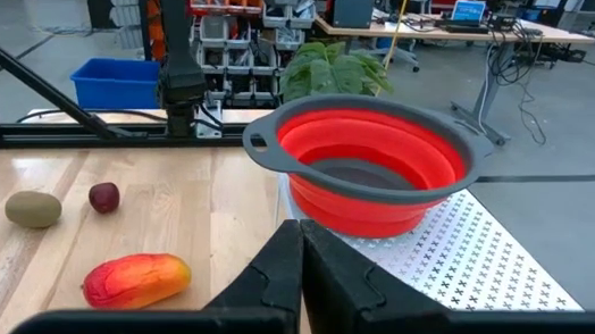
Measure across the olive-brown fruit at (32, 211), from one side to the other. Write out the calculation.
Actual size: about 5.2 cm
Opposite edges: (32, 191), (32, 227)
Size in pixels = 227 - 191 = 36 px
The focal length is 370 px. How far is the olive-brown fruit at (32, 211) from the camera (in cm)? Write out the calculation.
Distance from the camera = focal length * actual size / size in pixels = 370 * 5.2 / 36 = 53.4 cm
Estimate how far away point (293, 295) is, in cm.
6.2
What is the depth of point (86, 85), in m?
2.286
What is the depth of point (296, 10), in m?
2.187
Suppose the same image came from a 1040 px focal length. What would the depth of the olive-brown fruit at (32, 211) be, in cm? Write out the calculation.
Distance from the camera = focal length * actual size / size in pixels = 1040 * 5.2 / 36 = 150.2 cm
